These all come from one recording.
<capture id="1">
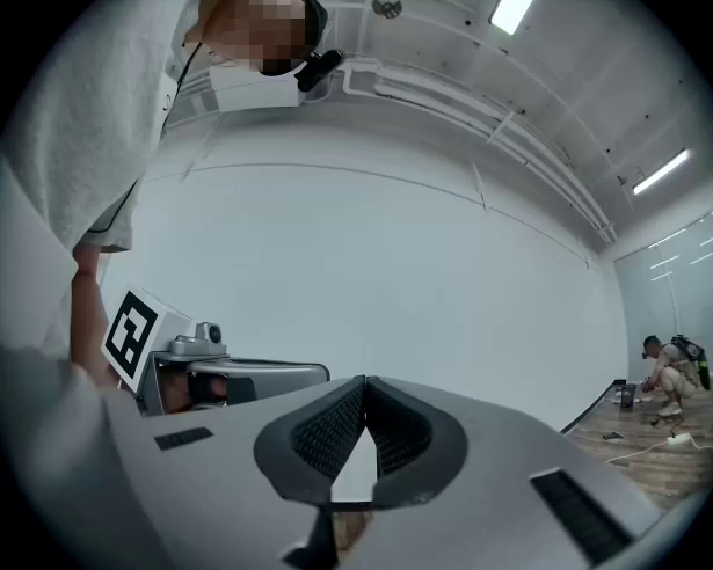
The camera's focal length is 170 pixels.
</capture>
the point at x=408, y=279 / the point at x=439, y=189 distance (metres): 0.814
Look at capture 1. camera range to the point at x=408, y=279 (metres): 0.914
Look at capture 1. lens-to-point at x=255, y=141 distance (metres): 1.077
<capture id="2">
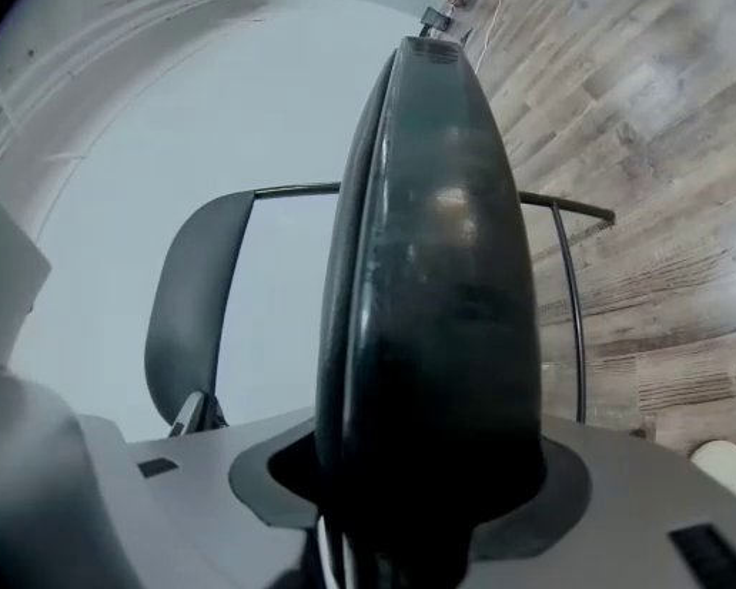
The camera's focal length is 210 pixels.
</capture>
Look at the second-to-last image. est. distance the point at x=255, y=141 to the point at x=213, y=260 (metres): 1.052
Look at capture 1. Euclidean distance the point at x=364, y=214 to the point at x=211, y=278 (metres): 0.924
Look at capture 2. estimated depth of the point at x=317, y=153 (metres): 0.908
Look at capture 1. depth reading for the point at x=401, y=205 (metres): 1.049
